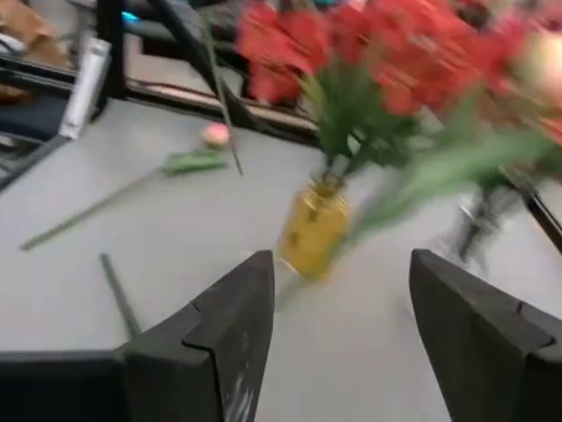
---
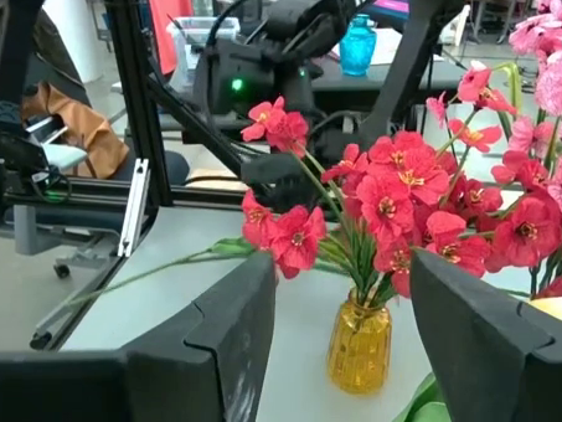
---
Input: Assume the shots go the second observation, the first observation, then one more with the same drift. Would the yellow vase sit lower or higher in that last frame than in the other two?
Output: higher
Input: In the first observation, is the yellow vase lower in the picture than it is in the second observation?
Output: no
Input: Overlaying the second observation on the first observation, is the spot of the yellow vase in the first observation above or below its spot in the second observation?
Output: above
